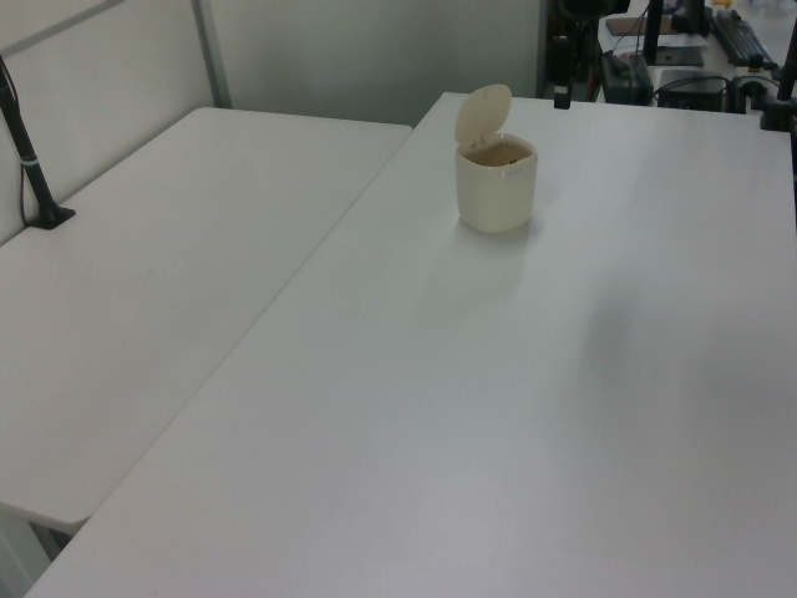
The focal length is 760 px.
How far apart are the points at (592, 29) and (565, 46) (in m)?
0.08
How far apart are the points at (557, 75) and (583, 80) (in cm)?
11.4
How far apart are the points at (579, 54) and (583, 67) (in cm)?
9.3
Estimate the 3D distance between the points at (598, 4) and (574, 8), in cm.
3.0
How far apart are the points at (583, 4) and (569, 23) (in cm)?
2.8
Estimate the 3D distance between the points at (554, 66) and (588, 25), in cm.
9.3
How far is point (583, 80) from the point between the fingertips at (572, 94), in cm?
4.3
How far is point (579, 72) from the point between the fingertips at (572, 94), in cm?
4.5
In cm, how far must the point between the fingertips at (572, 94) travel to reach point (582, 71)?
4.5
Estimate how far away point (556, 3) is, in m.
0.97
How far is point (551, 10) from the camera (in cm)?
98.7
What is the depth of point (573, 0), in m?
0.95
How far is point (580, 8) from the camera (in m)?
0.96
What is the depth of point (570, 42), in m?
0.96
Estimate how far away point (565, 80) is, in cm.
98.1
